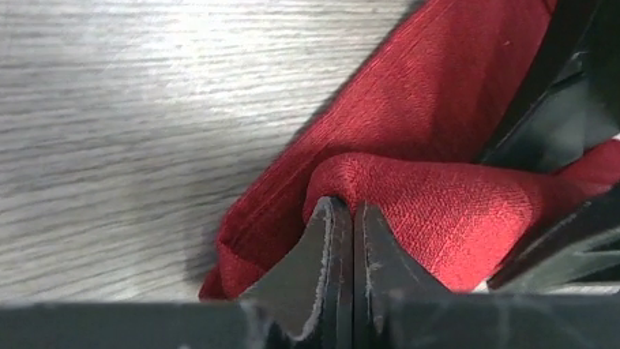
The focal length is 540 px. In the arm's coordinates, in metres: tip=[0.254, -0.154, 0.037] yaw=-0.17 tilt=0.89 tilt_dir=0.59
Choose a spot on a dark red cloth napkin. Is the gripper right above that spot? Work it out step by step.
Dark red cloth napkin: pixel (395, 143)
Going straight down, the gripper lands at: (299, 188)
Error right in the image ≈ 0.042 m
Error up in the image ≈ 0.006 m
Image right, in the arm's axes = (cos(yaw), sin(yaw)) = (cos(-0.17), sin(-0.17)) = (0.986, -0.169)
Image up, in the arm's axes = (-sin(yaw), cos(yaw)) = (0.169, 0.986)
Move = error right × image right + error up × image up = 0.042 × (0.986, -0.169) + 0.006 × (0.169, 0.986) = (0.042, -0.001) m
New position = tip + move = (0.254, -0.154) + (0.042, -0.001) = (0.296, -0.155) m
Length of the move = √(0.042² + (-0.001)²) = 0.042 m
Lined up (within 0.02 m)? 0.042 ≥ 0.02, so no
